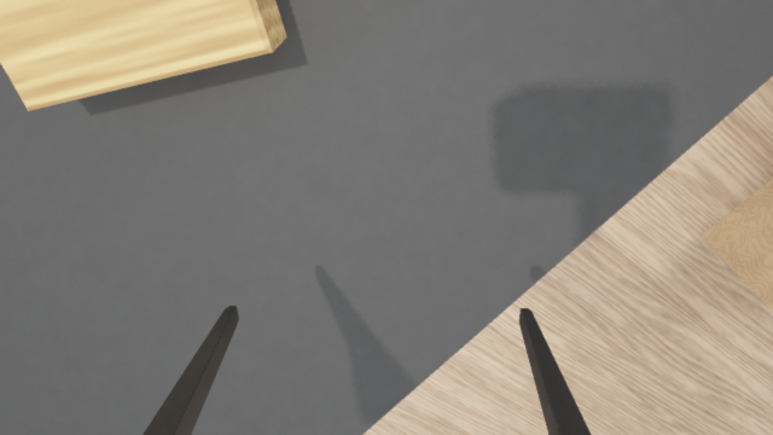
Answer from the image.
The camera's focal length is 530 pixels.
Could you tell me the side and height adjustment to line the gripper up with pixel (306,318) (cm)?
=> left: 2.8 centimetres, then down: 4.2 centimetres
How far off are the gripper fingertips from the block near (125,42) (cm)?
=> 8.4 centimetres
What distance lies between pixel (265,344) and the tips of the gripper (cm)?
=> 8.4 centimetres
Relative to the gripper, is pixel (523,241) on the left?
=> no
I need the approach-axis distance from the fingertips to pixel (306,318). [cm]
=> 4.8 centimetres
